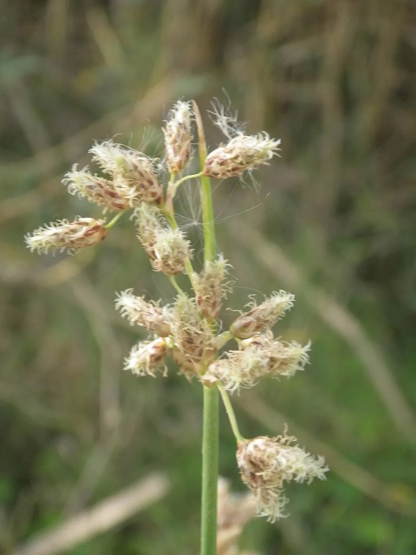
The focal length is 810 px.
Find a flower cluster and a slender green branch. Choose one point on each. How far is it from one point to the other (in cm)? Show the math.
Flower cluster: at (201, 305), depth: about 9.6 cm
Slender green branch: at (188, 259), depth: about 9.8 cm
Difference in the image plane: about 0.6 cm
Depth difference = 9.8 - 9.6 = 0.2 cm
Straight-line distance = sqrt(difference in the image plane^2 + depth difference^2) = sqrt(0.6^2 + 0.2^2) = 0.6 cm
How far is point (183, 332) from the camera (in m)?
0.10
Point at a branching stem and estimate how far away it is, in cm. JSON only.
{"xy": [230, 412], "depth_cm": 10.2}
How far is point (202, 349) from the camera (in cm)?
9.7
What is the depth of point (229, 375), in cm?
9.5
